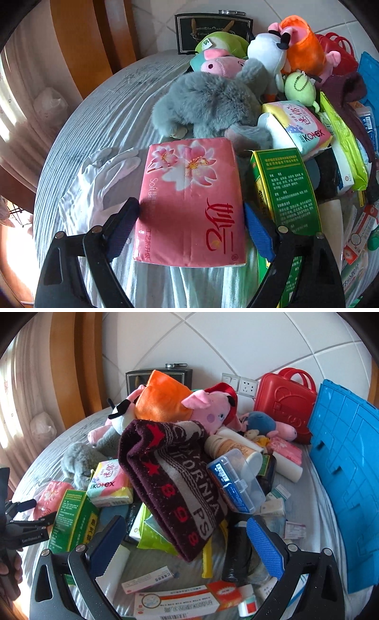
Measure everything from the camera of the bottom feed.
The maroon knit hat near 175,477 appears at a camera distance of 16.5 cm.
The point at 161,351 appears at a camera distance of 48.5 cm.
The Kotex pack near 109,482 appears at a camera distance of 20.0 cm.
